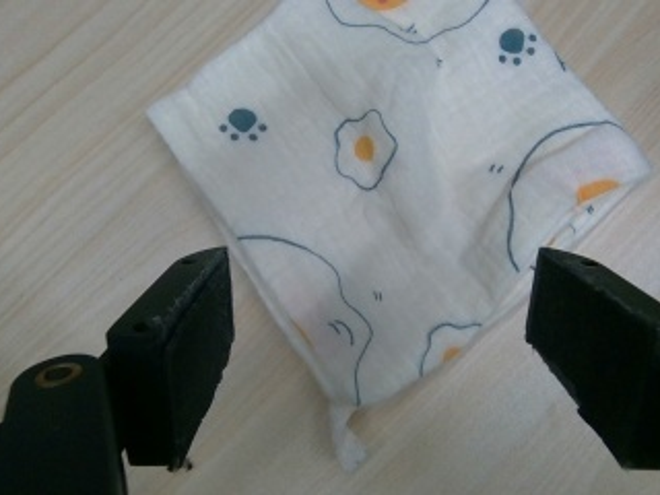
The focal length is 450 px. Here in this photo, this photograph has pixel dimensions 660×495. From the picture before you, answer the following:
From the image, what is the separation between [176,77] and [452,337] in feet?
0.534

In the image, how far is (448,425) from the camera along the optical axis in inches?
6.94

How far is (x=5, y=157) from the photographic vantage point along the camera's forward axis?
0.200m

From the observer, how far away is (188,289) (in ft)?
0.264

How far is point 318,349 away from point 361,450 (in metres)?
0.043

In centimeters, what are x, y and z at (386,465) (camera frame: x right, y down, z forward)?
(2.3, 8.6, 17.6)

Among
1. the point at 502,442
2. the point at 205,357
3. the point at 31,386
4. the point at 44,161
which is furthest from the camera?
the point at 44,161

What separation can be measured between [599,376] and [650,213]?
5.43 inches

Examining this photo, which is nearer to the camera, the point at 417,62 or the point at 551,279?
the point at 551,279

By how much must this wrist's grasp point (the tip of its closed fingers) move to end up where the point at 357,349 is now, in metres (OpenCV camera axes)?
(-0.001, 0.034, 0.069)

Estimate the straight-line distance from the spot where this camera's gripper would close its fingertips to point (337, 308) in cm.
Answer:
7.4

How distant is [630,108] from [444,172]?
8.4 centimetres

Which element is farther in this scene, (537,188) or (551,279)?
(537,188)

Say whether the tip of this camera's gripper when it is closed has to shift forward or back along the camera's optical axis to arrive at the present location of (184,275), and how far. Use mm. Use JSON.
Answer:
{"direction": "back", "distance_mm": 27}

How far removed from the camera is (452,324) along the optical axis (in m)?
0.180

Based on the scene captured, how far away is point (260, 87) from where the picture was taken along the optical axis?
19.3 cm

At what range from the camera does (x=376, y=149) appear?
0.188 meters

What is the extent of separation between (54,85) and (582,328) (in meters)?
0.226

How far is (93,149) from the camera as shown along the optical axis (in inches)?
7.79

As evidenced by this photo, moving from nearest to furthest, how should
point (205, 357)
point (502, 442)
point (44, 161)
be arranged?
point (205, 357) < point (502, 442) < point (44, 161)

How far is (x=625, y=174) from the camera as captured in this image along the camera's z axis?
17.6cm

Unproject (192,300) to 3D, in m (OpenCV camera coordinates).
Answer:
(-0.024, 0.009, 0.080)

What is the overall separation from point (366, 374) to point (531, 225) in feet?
0.298

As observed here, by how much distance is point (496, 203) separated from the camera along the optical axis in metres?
0.184

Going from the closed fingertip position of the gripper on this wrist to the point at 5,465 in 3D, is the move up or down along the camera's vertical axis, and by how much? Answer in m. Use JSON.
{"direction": "down", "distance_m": 0.017}

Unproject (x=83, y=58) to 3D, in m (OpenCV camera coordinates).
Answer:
(-0.110, -0.085, 0.202)

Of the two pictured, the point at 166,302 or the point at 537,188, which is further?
the point at 537,188
